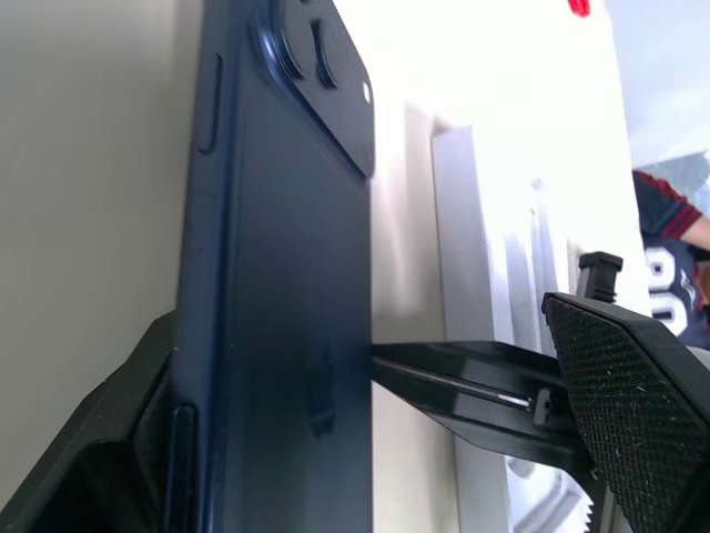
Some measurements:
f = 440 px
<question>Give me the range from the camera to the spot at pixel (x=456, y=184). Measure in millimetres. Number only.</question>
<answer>197</answer>
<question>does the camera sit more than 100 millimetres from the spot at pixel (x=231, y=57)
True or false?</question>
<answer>False</answer>
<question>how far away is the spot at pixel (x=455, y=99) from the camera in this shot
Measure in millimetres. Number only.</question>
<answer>232</answer>
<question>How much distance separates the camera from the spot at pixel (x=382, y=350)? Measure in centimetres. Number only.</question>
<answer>12.8</answer>
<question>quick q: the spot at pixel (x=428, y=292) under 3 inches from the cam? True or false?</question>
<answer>False</answer>
